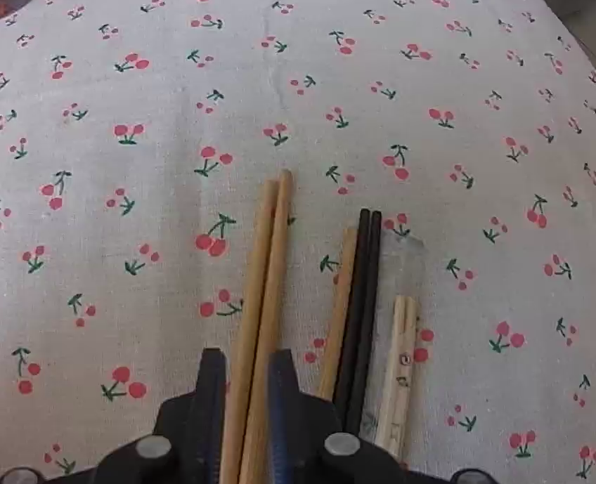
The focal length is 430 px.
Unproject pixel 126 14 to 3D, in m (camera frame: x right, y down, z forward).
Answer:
(-0.092, -0.129, 0.204)

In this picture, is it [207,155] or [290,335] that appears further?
[207,155]

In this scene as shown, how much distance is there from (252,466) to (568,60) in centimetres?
30.4

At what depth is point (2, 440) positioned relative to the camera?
0.12m

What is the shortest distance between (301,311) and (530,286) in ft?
0.33

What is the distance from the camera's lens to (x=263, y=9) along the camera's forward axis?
0.21 m

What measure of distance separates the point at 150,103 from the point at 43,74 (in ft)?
0.22

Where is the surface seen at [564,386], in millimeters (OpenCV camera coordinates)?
(117, 60, 153)

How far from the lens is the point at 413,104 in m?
0.20

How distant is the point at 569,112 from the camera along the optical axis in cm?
21.5

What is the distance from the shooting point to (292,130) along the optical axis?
18.5 cm

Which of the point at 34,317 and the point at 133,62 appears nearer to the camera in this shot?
the point at 34,317

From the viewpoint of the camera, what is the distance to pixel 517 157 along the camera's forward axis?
195 millimetres

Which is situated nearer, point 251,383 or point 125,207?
point 251,383

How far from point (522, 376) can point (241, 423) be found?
113mm

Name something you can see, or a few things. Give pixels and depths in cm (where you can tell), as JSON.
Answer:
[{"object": "counter", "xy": [158, 93], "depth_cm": 18.5}, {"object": "clear wrapper", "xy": [402, 362]}]

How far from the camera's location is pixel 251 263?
0.16 m

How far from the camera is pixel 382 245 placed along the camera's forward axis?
0.553ft
